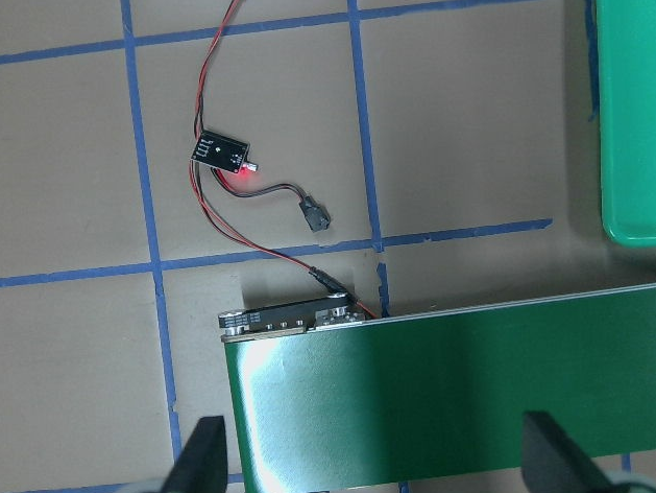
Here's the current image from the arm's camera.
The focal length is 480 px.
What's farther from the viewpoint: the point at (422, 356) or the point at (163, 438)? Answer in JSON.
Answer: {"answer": "point at (163, 438)"}
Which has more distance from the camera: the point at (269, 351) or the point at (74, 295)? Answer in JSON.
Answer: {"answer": "point at (74, 295)"}
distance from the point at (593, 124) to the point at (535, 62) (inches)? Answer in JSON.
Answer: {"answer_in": 3.5}
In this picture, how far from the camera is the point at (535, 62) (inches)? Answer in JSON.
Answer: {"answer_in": 19.9}
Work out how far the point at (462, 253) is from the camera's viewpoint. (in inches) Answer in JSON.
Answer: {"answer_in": 20.2}
